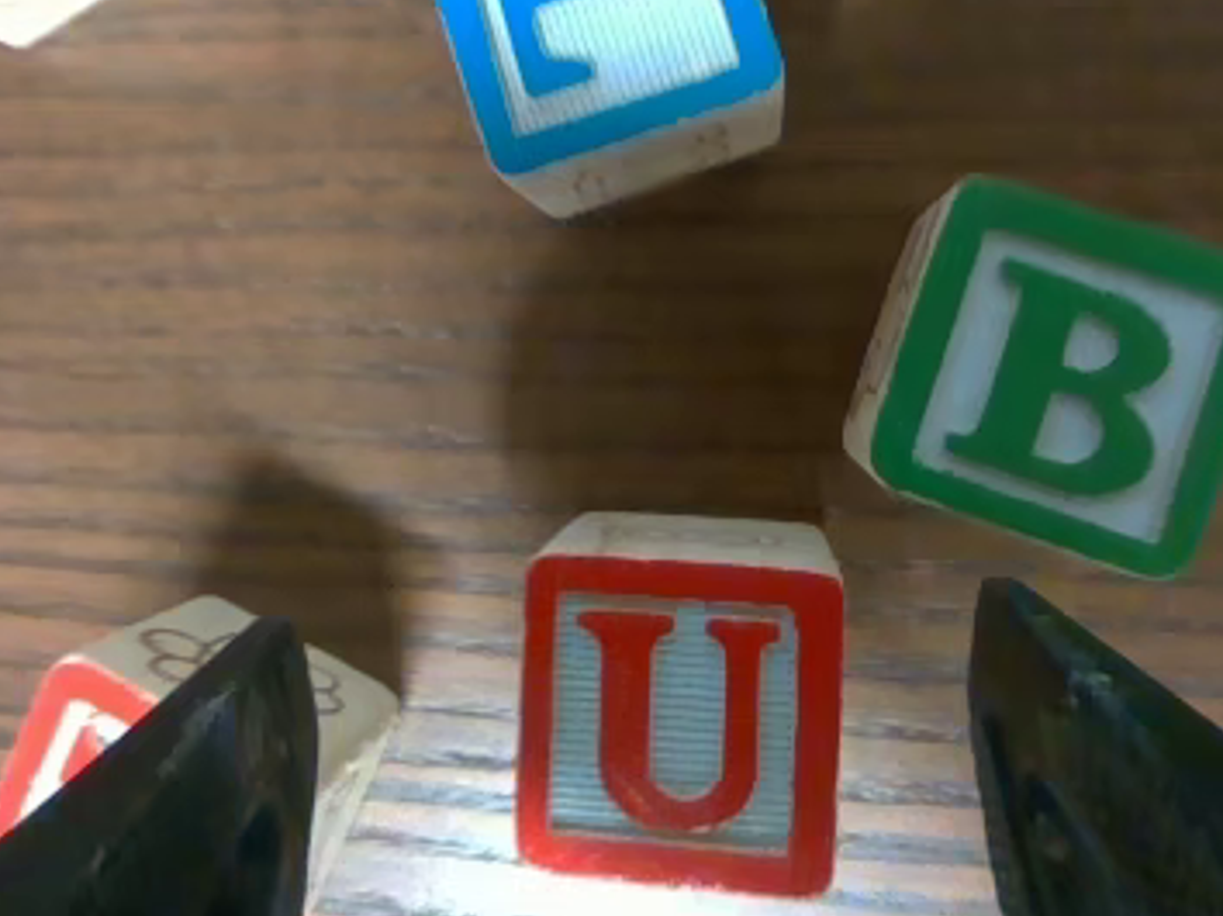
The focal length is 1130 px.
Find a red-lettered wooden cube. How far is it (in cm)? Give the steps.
Pixel: (685, 606)
Endpoints: (522, 696), (839, 711)
Span in pixels = sqrt((839 - 522)^2 + (711 - 696)^2) = 317 px
True span ≈ 2.9 cm
Depth = focal length * true span / span in pixels = 1130 * 2.9 / 317 = 10.3 cm
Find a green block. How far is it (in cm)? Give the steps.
Pixel: (1072, 347)
Endpoints: (1010, 528), (1113, 219)
Span in pixels = sqrt((1113 - 1010)^2 + (528 - 219)^2) = 326 px
True span ≈ 3.0 cm
Depth = focal length * true span / span in pixels = 1130 * 3.0 / 326 = 10.4 cm
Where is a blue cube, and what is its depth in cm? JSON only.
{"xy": [602, 15], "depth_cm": 10.9}
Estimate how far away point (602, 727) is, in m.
0.104
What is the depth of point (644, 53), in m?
0.108
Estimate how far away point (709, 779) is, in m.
0.103
